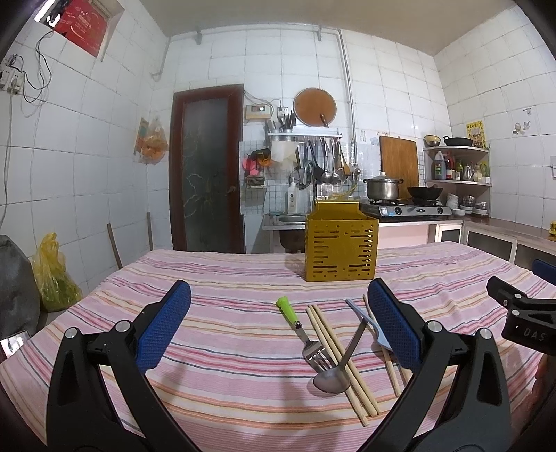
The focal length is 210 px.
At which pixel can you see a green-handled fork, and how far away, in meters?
[301,330], 0.264 meters

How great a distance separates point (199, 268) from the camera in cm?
48.4

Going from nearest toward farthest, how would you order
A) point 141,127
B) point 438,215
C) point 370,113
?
point 438,215
point 141,127
point 370,113

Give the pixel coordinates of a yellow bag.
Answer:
(51, 275)

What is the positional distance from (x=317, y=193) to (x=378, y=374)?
5.140ft

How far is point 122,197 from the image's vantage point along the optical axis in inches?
51.34

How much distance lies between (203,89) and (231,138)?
0.575 metres

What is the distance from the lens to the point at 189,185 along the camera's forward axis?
1.697 metres

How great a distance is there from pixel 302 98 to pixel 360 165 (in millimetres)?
749

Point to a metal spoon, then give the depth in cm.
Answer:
(338,372), 17.2 cm

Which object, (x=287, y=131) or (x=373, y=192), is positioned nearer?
(x=373, y=192)

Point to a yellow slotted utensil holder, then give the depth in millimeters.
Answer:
(341, 244), 420 millimeters

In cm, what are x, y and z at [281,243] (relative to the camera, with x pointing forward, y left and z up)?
(132.3, -2.4, -13.8)

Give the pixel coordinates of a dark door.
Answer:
[206,167]

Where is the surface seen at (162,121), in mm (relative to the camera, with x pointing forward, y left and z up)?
(1583, 1035, 896)

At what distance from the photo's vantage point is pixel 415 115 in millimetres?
1659

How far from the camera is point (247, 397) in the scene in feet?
0.495

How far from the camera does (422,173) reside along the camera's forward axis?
1737mm

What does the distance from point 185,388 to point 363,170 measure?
6.052 feet

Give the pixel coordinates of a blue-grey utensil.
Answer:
(380, 337)

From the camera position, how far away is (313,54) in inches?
60.86

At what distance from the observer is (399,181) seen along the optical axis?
4.277ft
